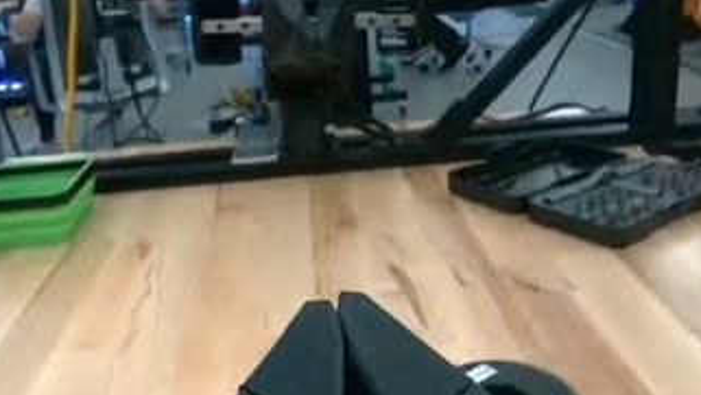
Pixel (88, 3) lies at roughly 1164 millimeters from the camera.
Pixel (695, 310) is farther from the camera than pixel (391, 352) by 385 millimeters.
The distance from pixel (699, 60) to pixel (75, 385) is 4551 millimeters.
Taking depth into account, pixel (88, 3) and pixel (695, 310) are 1041 millimeters apart.
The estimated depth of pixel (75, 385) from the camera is 432 millimeters.
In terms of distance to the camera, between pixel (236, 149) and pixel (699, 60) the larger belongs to pixel (699, 60).
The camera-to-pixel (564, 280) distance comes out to 518 millimeters.
